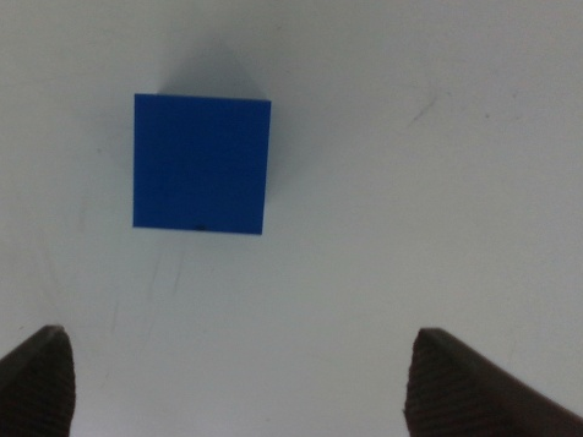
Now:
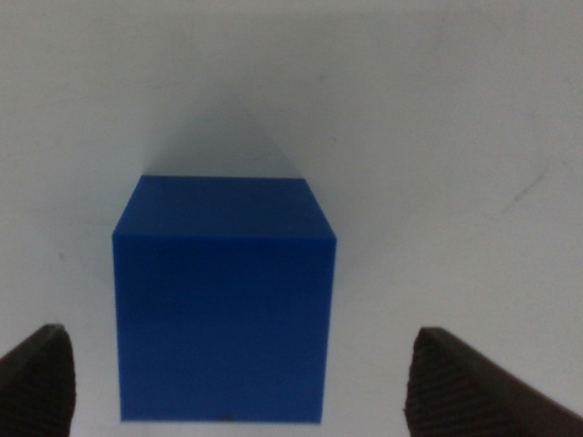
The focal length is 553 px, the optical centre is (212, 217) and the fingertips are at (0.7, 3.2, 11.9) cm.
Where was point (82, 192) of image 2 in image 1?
[116, 104]
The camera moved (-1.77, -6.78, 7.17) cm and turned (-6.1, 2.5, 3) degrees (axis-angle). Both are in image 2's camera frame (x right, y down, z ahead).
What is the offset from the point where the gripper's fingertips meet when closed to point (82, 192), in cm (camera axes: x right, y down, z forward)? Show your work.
In image 1: (116, 104)
Lens distortion: small
With the camera's turn undone = (116, 104) rotated by (6.1, -2.5, -3) degrees = (80, 46)
Shift in y = 46 - 192 = -146 px
Pixels from centre = 46 - 217 = -171 px
Depth = (focal length * move down - pixels from centre * move ahead) / shift = (553 * (-6.78) - (-171) * 7.17) / (-146) = (-3749.34 - (-1226.07)) / (-146) = -2523.27 / (-146) = 17.3 cm
Right of the camera = (x - centre x) * depth / focal length = (82 - 212) * 17.3 / 553 = -4.1 cm
Down from the camera = (y - centre y) * depth / focal length = (192 - 217) * 17.3 / 553 = -0.8 cm
From the fingertips = (right, down, depth) - fingertips = (-4.1, -0.8, 17.3) - (0.7, 3.2, 11.9) = (-4.8, -4.0, 5.4) cm
If I closed now, would that point be between the fingertips? no
